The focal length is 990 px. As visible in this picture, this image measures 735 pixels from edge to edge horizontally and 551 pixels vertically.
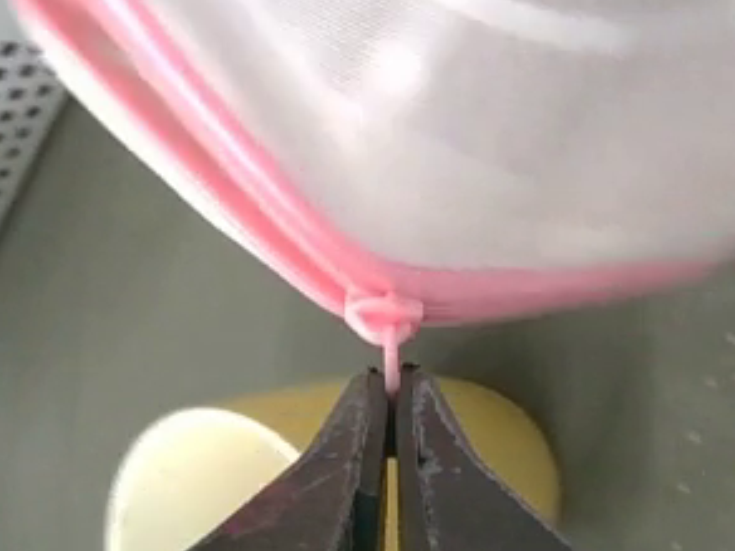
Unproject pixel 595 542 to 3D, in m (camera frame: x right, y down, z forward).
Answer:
(0.064, 0.075, 0.275)

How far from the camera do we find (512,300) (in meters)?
0.14

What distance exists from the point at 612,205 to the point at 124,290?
11.07 inches

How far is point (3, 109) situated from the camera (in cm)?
35.8

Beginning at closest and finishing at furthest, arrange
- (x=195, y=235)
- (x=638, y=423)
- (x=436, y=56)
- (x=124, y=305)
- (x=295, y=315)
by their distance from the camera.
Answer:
1. (x=436, y=56)
2. (x=638, y=423)
3. (x=295, y=315)
4. (x=195, y=235)
5. (x=124, y=305)

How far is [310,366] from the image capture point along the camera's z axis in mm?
334

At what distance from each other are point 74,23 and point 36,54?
22.3 cm

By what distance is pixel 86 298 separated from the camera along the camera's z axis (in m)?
0.40

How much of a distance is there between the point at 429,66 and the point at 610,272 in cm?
4.0

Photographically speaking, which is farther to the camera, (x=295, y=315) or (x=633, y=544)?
(x=295, y=315)

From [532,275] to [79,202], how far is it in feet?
0.97

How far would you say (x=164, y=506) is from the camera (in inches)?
9.50

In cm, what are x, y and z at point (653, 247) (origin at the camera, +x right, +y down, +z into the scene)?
(4.2, -0.4, 14.1)

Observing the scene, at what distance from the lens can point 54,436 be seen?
424 millimetres

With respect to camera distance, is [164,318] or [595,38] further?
[164,318]

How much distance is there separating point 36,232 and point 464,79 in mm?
322

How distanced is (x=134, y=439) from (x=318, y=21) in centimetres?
28.9

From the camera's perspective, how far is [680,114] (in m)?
0.14

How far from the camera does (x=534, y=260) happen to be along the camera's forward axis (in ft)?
0.46

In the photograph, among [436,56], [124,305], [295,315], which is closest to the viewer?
[436,56]

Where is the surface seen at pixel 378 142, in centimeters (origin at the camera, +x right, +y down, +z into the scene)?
(0.2, -1.8, 13.5)

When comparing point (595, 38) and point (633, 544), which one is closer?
point (595, 38)

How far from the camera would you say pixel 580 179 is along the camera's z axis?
13.6 cm
